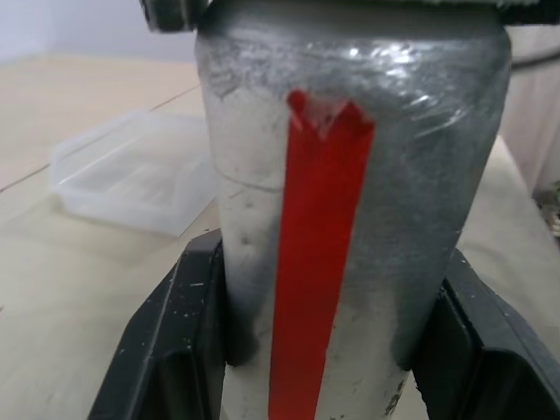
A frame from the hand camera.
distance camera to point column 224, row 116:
0.06 m
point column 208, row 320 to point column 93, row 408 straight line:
0.02 m
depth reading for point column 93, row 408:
0.05 m
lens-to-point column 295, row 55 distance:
0.05 m
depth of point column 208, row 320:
0.07 m
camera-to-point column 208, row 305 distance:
0.07 m
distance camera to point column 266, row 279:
0.06 m
